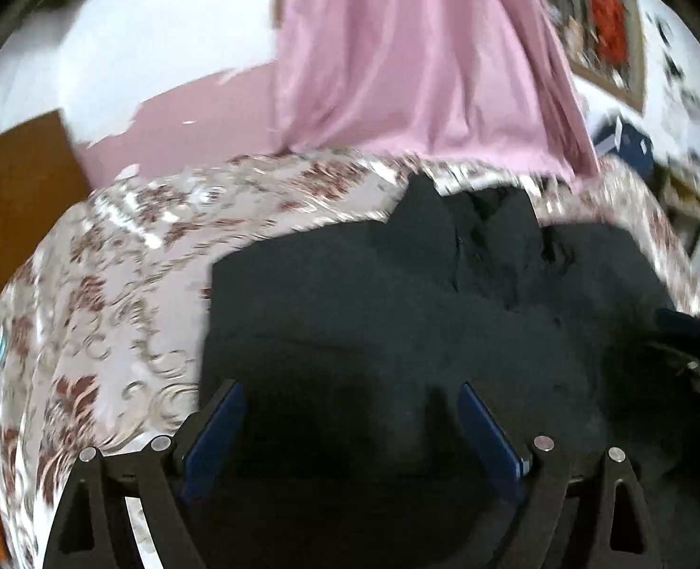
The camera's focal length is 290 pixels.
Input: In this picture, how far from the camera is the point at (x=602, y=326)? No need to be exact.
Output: Around 21 cm.
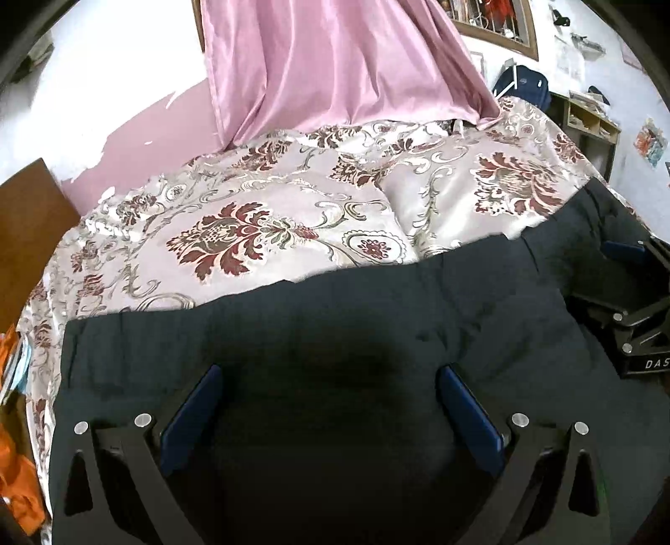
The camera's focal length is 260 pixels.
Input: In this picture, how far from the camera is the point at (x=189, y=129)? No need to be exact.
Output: Around 73 cm.
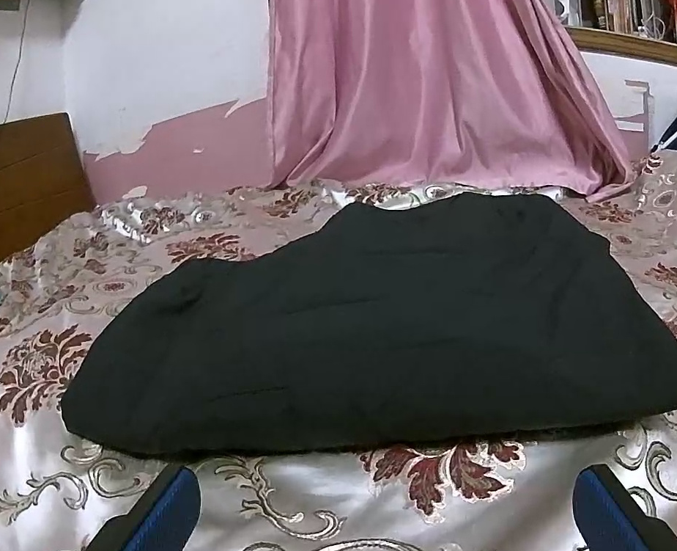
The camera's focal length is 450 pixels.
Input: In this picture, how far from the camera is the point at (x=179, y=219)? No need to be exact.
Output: Around 126 cm.
